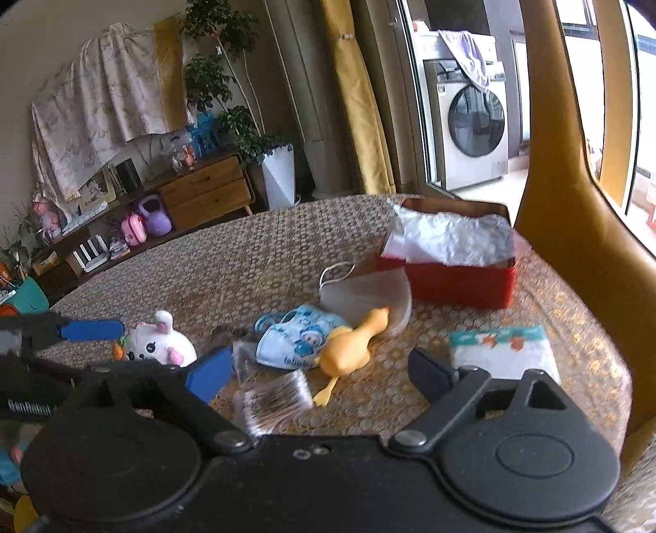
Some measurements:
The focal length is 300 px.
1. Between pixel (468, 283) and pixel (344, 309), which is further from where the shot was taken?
Pixel (344, 309) sits farther back.
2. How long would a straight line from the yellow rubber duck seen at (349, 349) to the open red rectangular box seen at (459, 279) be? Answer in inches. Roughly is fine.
Close to 6 in.
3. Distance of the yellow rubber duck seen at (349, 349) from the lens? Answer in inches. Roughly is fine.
12 in or so.
